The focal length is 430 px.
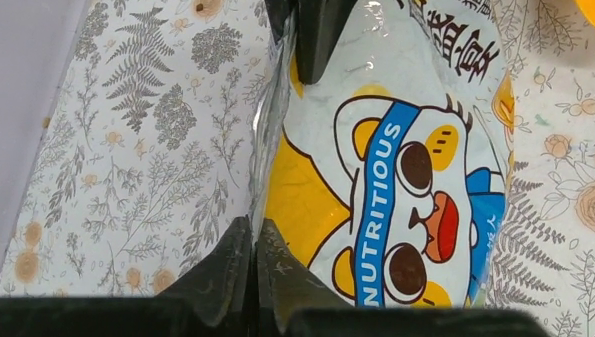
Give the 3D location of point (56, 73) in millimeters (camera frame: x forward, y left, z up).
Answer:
(543, 320, 126)

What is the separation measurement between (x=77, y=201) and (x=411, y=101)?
440 millimetres

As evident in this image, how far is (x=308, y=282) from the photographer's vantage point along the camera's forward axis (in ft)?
0.295

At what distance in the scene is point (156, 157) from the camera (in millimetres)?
471

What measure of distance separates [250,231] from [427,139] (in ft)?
0.349

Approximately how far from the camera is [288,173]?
0.155 meters

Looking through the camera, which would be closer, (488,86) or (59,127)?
(488,86)

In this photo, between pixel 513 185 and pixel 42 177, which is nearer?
pixel 513 185

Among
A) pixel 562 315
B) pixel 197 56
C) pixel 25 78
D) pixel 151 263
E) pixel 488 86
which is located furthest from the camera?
pixel 25 78

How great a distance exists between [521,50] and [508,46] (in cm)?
1.1

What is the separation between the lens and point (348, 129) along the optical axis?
6.73 inches

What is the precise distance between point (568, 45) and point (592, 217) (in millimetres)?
141

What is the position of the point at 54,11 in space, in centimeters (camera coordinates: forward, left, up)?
(53.2, 31.6, 20.4)

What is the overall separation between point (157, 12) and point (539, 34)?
1.316 ft

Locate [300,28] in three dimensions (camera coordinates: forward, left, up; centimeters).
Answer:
(13.2, -0.1, 4.2)

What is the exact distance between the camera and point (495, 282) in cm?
35.4

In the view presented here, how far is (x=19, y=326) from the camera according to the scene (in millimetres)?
31

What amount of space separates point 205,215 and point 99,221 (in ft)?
0.457

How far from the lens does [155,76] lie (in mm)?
492

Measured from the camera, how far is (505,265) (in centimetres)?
35.4

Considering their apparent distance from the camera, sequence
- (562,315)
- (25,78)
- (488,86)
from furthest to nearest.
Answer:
1. (25,78)
2. (562,315)
3. (488,86)

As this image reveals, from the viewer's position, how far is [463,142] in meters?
0.215

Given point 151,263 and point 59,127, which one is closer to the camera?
point 151,263
